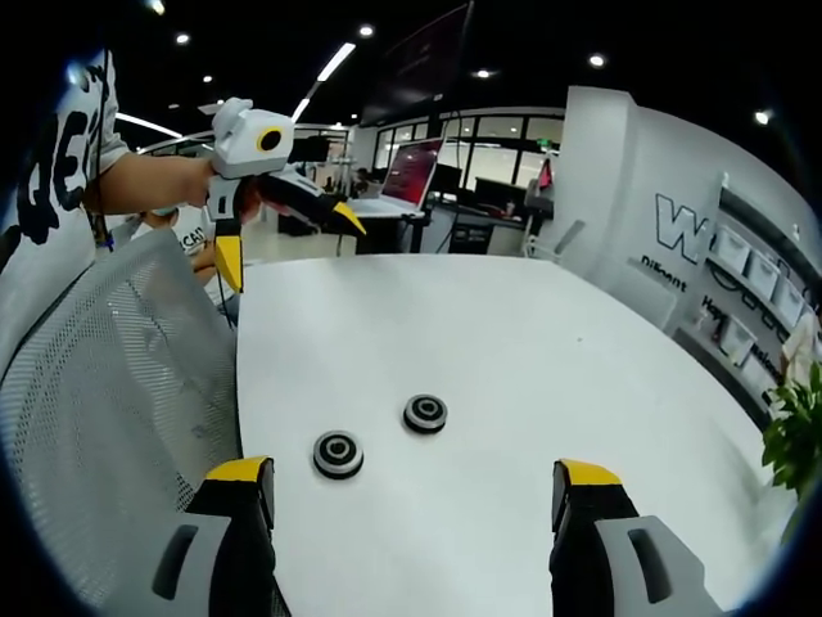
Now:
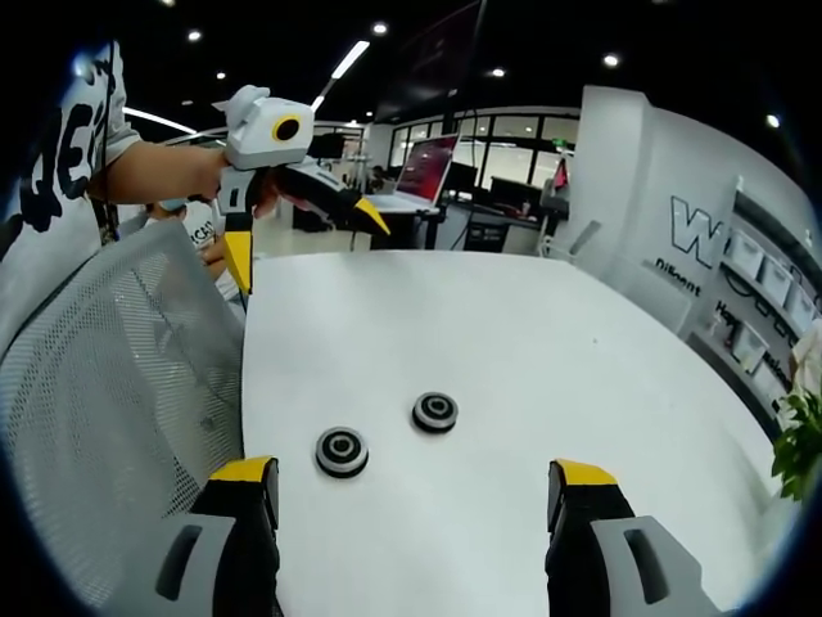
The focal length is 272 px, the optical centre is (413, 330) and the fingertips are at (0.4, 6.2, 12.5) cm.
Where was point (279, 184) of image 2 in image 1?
[261, 191]
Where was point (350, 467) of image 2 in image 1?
[346, 469]
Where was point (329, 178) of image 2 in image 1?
[308, 184]
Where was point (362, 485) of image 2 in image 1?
[358, 486]
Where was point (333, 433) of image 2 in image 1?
[329, 437]
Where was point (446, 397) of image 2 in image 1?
[436, 399]
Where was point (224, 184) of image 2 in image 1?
[212, 192]
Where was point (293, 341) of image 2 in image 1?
[285, 346]
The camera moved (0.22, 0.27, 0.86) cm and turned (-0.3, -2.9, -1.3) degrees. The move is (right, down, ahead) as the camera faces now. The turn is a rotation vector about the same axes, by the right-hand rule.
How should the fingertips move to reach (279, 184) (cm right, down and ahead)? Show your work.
Match in image 1: (261, 191)
Lens distortion: too large to triangulate
Depth: about 22.2 cm
Right of the camera: about -13.5 cm
Down from the camera: about -14.7 cm
Offset = (right, down, depth) - fingertips = (-13.5, -14.7, 22.2) - (0.4, 6.2, 12.5) = (-13.9, -20.9, 9.7) cm
Is that point where the fingertips would close? no
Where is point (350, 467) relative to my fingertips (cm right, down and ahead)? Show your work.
Match in image 1: (346, 469)
Lens distortion: too large to triangulate
Depth: about 18.6 cm
Right of the camera: about -4.8 cm
Down from the camera: about 10.6 cm
Offset = (right, down, depth) - fingertips = (-4.8, 10.6, 18.6) - (0.4, 6.2, 12.5) = (-5.2, 4.4, 6.1) cm
Is that point where the fingertips would close? no
